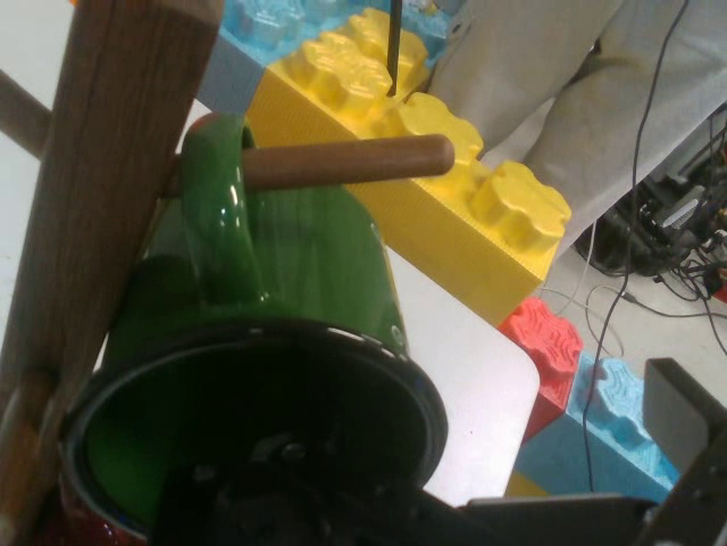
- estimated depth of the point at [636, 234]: 1.782 meters
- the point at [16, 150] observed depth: 0.469 meters
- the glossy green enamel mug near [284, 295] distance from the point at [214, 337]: 0.020 meters
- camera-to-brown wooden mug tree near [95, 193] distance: 0.136 meters
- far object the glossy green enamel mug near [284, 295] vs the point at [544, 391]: The point at [544, 391]
